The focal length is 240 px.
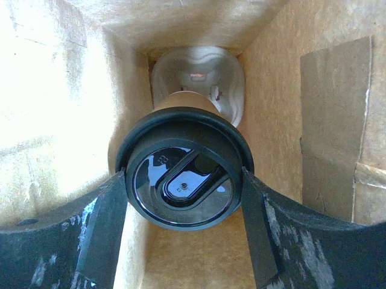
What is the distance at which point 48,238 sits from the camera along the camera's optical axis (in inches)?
1.25

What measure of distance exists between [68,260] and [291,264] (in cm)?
3.0

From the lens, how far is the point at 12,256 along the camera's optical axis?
0.085ft

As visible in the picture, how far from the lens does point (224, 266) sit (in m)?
0.031

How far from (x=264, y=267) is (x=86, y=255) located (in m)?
0.024

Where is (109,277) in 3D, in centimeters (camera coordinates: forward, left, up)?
(3.0, 1.1, -1.7)

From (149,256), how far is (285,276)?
0.106ft

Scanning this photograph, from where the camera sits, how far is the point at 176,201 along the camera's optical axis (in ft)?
0.231

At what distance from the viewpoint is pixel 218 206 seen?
0.230 feet

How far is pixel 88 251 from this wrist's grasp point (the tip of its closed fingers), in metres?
0.118

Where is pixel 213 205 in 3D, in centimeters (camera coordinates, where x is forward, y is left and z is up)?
(7.0, -0.6, -1.8)

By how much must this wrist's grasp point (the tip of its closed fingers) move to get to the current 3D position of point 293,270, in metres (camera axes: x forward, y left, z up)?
(-0.117, -0.019, 0.003)

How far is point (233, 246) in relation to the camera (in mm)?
32

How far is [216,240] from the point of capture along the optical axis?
3.3 cm

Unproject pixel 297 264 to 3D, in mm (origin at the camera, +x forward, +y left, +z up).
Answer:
(31, -14, -16)

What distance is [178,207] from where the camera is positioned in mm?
71

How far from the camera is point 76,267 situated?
0.031m
